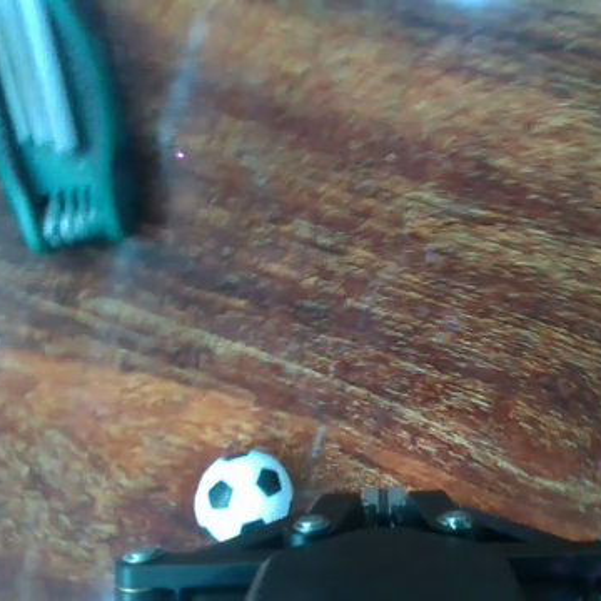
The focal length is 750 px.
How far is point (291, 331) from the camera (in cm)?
29.5
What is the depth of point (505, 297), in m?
0.293
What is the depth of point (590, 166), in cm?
28.9
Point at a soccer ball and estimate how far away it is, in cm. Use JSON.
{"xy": [246, 484], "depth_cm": 26.7}
